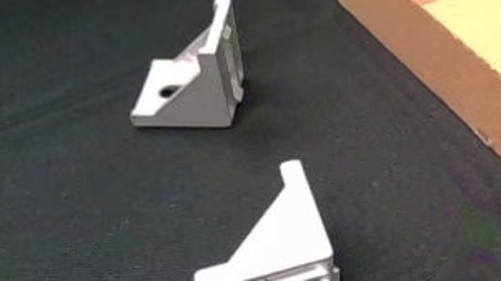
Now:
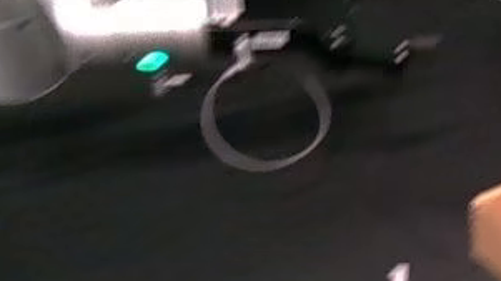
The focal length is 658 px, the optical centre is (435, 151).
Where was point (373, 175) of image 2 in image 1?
out of view
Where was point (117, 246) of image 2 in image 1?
out of view
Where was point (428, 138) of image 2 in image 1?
out of view
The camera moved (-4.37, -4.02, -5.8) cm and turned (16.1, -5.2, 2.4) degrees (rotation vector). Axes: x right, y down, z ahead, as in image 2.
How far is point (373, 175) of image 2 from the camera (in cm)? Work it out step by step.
Match in image 1: out of view, so can't triangulate
Estimated depth ≈ 47.7 cm
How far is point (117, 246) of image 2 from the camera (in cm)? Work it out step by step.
Match in image 1: out of view, so can't triangulate
Estimated depth ≈ 41.0 cm
